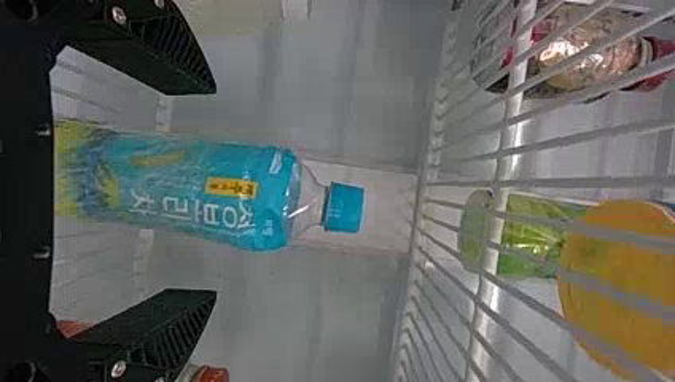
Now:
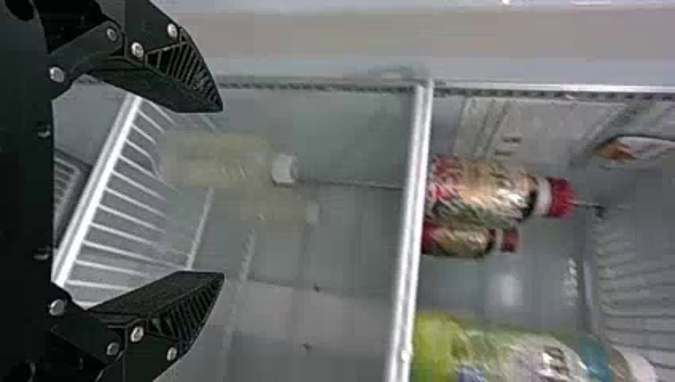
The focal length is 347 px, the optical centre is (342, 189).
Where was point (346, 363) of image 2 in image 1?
[335, 257]
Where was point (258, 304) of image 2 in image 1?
hidden
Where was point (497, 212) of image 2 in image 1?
out of view
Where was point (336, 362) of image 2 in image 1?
[321, 255]
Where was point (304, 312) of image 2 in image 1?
hidden
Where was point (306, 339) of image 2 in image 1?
hidden
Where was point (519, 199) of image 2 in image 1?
out of view
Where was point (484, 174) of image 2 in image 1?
out of view
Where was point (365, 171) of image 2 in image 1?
out of view
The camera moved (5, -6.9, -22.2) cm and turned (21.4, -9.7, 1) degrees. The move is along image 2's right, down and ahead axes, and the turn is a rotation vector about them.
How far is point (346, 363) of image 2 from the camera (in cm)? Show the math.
In image 1: (335, 257)
Lens distortion: small
Without the rotation = (335, 257) rotated by (-21.4, 9.7, -1) degrees = (401, 412)
Shift in x = 401 − 346 = 55 px
Pixels from centre = 401 − 342 = 59 px
Depth = (focal length × move right − pixels from centre × move ahead) / shift = (347 × 5 − 59 × (-22.2)) / 55 = (1735 − (-1309.8)) / 55 = 3044.8 / 55 = 55.4 cm
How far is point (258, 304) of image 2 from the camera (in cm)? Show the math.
In image 1: hidden, so can't triangulate
Depth ≈ 59.4 cm
